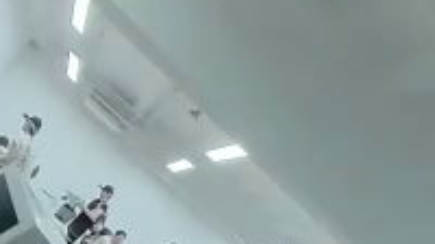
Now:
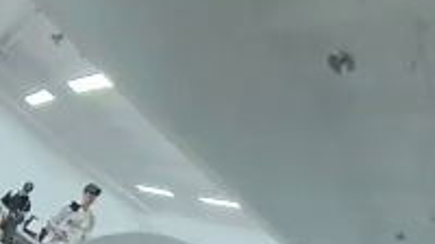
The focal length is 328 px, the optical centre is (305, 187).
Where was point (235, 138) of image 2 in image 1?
[366, 204]
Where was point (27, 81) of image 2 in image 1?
[168, 151]
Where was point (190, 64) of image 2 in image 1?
[320, 134]
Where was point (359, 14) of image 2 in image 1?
out of view
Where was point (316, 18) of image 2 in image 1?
out of view
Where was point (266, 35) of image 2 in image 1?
[391, 100]
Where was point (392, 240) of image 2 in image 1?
out of view
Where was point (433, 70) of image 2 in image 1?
out of view
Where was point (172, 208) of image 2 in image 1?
out of view
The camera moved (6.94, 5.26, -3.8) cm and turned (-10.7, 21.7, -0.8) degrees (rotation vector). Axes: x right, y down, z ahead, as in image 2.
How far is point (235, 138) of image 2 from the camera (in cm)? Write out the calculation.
In image 1: (366, 204)
Lens distortion: small
Corrected for the turn = (366, 204) rotated by (10.7, -21.7, 0.8) degrees = (240, 142)
Disparity in x = 240 - 235 = 5 px, too small to triangulate
Depth by eye ≈ 304.7 cm
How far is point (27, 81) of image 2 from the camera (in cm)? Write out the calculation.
In image 1: (168, 151)
Lens distortion: too large to triangulate
Depth by eye ≈ 497.4 cm
